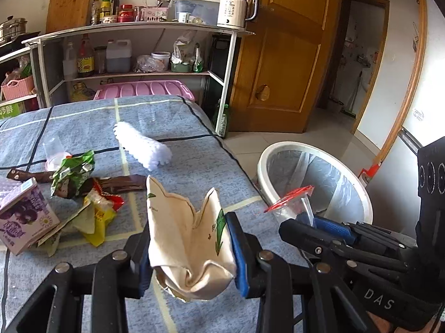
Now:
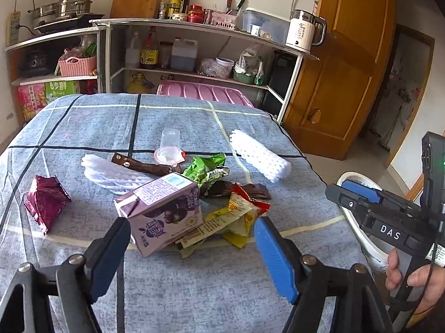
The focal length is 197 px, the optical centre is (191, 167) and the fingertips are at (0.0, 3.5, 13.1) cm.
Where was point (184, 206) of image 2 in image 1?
[31, 207]
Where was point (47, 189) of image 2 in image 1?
out of view
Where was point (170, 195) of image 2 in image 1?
[14, 198]
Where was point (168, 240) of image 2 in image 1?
[30, 240]
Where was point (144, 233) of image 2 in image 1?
[5, 233]
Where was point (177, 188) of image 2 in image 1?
[21, 191]
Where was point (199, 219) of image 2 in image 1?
[53, 219]
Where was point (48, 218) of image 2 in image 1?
out of view
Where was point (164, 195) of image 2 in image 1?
[11, 199]
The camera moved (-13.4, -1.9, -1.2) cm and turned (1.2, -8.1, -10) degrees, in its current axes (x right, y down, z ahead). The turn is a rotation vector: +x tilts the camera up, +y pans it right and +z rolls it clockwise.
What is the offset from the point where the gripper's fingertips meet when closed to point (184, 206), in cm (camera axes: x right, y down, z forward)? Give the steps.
Match in image 1: (31, 207)
Lens distortion: too large to triangulate
Depth by eye ≈ 17.3 cm
Right of the camera = (x - centre x) × depth / focal length = (184 - 191) × 17.3 / 197 = -0.6 cm
Down from the camera = (y - centre y) × depth / focal length = (206 - 167) × 17.3 / 197 = 3.4 cm
From the fingertips = (right, down, depth) - fingertips = (-0.6, 3.4, 17.3) - (0.0, 3.5, 13.1) = (-0.6, -0.1, 4.2) cm
Between the fingers? no
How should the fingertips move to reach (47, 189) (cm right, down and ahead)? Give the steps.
Match in image 1: out of view, so can't triangulate
Depth by eye ≈ 16.7 cm
Right of the camera ≈ -15.3 cm
Down from the camera ≈ 2.4 cm
From the fingertips = (right, down, depth) - fingertips = (-15.3, 2.4, 16.7) - (0.0, 3.5, 13.1) = (-15.3, -1.1, 3.6) cm
Between the fingers? no
